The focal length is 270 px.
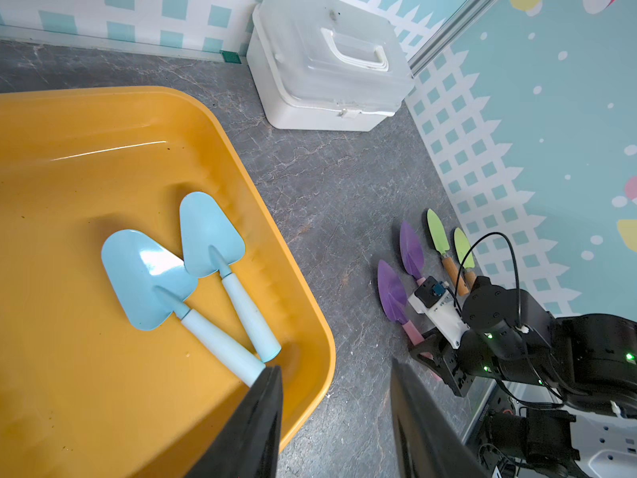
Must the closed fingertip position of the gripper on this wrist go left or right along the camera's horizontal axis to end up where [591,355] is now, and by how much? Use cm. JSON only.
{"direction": "right", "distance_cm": 27.1}

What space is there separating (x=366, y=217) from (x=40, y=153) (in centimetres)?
42.8

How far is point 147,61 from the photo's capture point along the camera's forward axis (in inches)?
14.07

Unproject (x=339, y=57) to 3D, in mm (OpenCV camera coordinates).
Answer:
(30, -243, 374)

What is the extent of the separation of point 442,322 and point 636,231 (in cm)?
48.1

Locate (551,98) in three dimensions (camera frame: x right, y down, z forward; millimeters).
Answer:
(501, -282, 539)

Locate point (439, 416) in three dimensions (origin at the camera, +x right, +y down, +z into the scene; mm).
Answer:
(32, 44, 70)

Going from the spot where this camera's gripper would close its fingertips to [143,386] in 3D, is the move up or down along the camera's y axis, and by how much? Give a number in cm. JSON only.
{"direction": "down", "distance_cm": 8.3}

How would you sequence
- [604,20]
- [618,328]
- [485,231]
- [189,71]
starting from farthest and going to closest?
[485,231], [604,20], [189,71], [618,328]

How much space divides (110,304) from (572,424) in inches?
25.07

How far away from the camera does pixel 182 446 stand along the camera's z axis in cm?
27.1

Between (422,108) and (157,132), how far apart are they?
700 millimetres

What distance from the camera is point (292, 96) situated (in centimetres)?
38.1

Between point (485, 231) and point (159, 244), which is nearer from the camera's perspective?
point (159, 244)

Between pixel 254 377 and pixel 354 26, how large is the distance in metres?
0.487

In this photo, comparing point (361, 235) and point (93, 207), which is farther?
point (361, 235)

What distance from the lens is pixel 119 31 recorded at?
1.181ft

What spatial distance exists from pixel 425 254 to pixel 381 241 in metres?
0.130

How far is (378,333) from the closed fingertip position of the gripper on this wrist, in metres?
0.371

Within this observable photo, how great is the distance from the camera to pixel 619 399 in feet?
0.777

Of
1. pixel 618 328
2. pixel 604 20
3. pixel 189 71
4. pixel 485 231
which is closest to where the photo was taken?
pixel 618 328

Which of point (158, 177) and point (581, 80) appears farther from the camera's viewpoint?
point (581, 80)

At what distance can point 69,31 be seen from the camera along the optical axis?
13.22 inches

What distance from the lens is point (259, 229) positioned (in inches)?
12.62

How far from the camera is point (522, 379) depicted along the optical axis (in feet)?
0.972

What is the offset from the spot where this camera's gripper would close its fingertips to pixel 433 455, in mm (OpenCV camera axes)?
(20, -3, -37)

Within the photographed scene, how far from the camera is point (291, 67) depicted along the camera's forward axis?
0.359 metres
